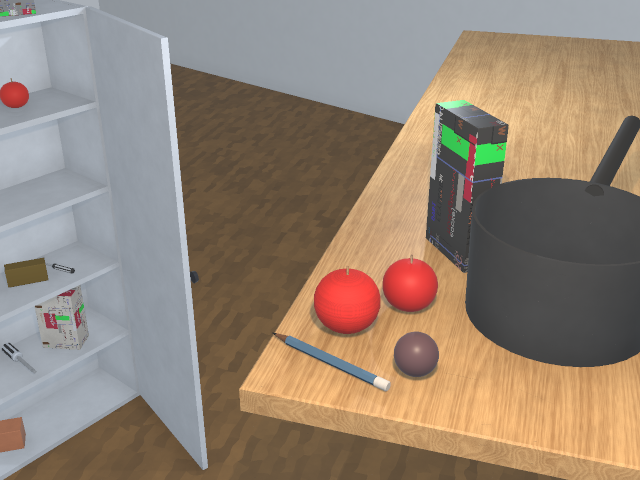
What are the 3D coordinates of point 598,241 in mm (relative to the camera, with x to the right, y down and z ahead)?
(317, 2, 868)

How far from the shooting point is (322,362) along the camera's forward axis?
748mm

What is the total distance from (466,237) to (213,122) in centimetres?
338.7

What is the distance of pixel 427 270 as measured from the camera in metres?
0.806

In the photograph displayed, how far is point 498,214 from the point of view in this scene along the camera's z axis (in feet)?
2.818

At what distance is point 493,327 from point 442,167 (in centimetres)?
22.1

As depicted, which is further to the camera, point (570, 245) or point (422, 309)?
point (570, 245)

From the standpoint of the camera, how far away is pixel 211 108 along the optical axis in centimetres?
433.2

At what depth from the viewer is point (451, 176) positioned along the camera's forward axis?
0.887 meters

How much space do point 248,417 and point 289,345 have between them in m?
1.329

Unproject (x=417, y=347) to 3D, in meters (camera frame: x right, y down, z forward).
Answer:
(0.090, 0.099, 0.705)

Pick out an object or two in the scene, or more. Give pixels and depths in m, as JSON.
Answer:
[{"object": "pot", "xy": [553, 291], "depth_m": 0.708}, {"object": "pencil", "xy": [335, 362], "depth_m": 0.735}]

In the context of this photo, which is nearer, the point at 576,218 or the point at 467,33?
the point at 576,218

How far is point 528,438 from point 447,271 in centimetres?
28.4

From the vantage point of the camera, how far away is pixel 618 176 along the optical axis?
1.154m

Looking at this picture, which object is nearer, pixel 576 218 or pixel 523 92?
pixel 576 218

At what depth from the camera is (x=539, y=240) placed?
2.929 ft

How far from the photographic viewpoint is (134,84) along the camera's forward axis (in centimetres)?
152.8
